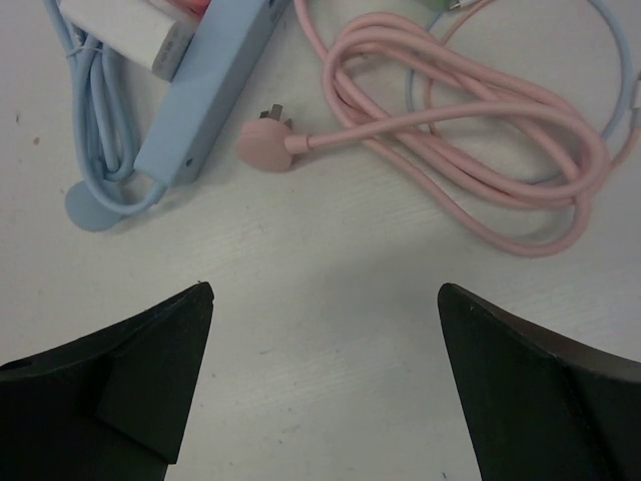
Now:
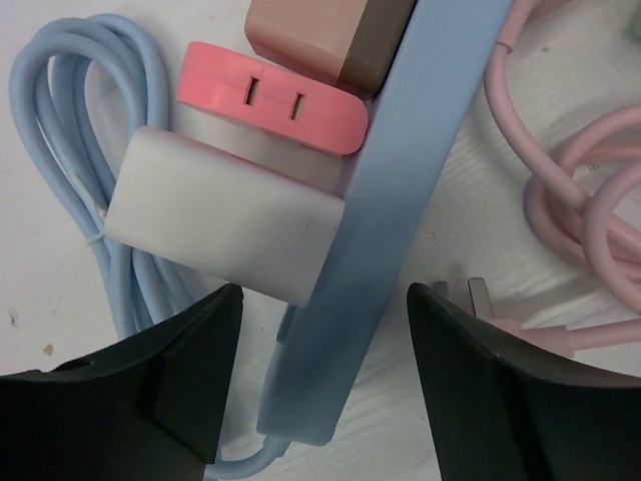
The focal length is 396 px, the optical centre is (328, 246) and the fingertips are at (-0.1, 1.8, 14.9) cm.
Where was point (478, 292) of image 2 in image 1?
[275, 112]
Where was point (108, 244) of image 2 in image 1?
[77, 58]
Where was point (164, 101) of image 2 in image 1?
out of view
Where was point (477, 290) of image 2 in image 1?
[275, 111]
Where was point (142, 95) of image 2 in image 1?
out of view
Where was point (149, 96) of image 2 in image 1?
out of view
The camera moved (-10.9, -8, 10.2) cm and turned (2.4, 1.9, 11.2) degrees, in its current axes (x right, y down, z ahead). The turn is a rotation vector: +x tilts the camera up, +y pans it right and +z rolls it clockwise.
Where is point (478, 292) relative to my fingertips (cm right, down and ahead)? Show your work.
Match in image 1: (275, 112)
Lens distortion: small
Corrected for the turn = (275, 112) rotated by (-2.4, -1.9, -11.2) degrees = (239, 143)
Disparity in x = 239 − 478 = -239 px
Pixels from centre = 239 − 328 = -89 px
Depth = (focal length × move right − pixels from centre × move ahead) / disparity = (396 × (-10.9) − (-89) × 10.2) / (-239) = (-4316.4 − (-907.8)) / (-239) = -3408.6 / (-239) = 14.3 cm
Right of the camera = (x − centre x) × depth / focal length = (478 − 328) × 14.3 / 396 = 5.4 cm
Down from the camera = (y − centre y) × depth / focal length = (292 − 246) × 14.3 / 396 = 1.7 cm
Offset = (right, down, depth) − fingertips = (5.4, 1.7, 14.3) − (-0.1, 1.8, 14.9) = (5.5, -0.1, -0.6) cm
Would closing now pinch that exact spot? no
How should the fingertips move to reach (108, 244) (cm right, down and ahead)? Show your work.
Match in image 1: (77, 58)
Lens distortion: small
Corrected for the turn = (77, 58) rotated by (-2.4, -1.9, -11.2) degrees = (32, 127)
Disparity in y = 127 − 244 = -117 px
Pixels from centre = 127 − 246 = -119 px
Depth = (focal length × move down − pixels from centre × move ahead) / disparity = (396 × (-8) − (-119) × 10.2) / (-117) = (-3168 − (-1213.8)) / (-117) = -1954.2 / (-117) = 16.7 cm
Right of the camera = (x − centre x) × depth / focal length = (108 − 328) × 16.7 / 396 = -9.3 cm
Down from the camera = (y − centre y) × depth / focal length = (244 − 246) × 16.7 / 396 = -0.1 cm
Offset = (right, down, depth) − fingertips = (-9.3, -0.1, 16.7) − (-0.1, 1.8, 14.9) = (-9.2, -1.9, 1.8) cm
Would closing now pinch that exact spot? no
